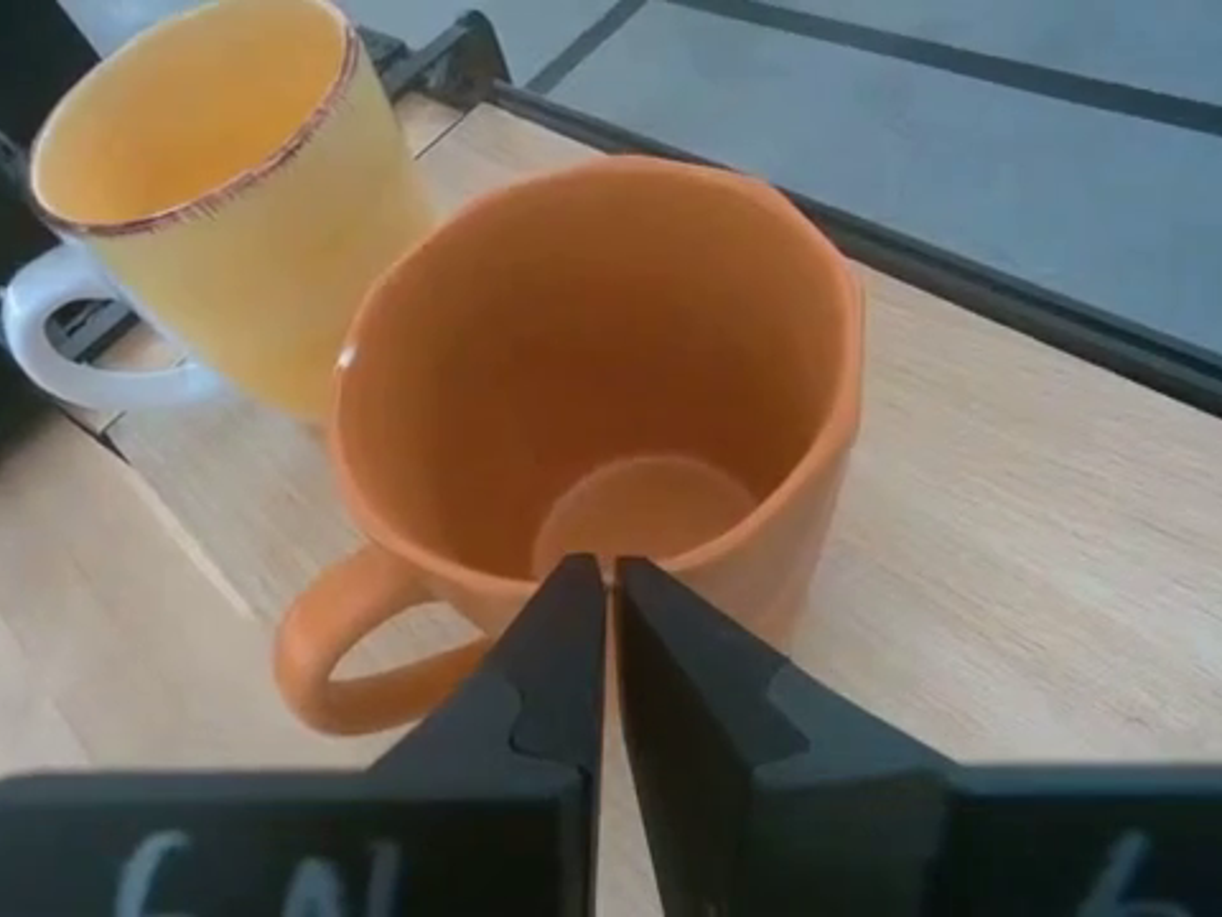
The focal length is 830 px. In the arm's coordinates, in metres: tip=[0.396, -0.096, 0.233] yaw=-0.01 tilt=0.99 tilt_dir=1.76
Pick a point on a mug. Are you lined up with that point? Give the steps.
Mug: at (599, 370)
Going straight down, the gripper lands at: (770, 873)
Error right in the picture ≈ -0.013 m
Error up in the picture ≈ 0.084 m
Picture right, in the arm's axes = (cos(yaw), sin(yaw)) = (cos(-0.01), sin(-0.01)) = (1.000, -0.010)
Picture up, in the arm's axes = (-sin(yaw), cos(yaw)) = (0.010, 1.000)
Move = error right × picture right + error up × picture up = -0.013 × (1.000, -0.010) + 0.084 × (0.010, 1.000) = (-0.012, 0.084) m
New position = tip + move = (0.396, -0.096) + (-0.012, 0.084) = (0.384, -0.012) m
Distance to move = √((-0.012)² + 0.084²) = 0.085 m
Lined up (within 0.02 m)? 0.085 ≥ 0.02, so no
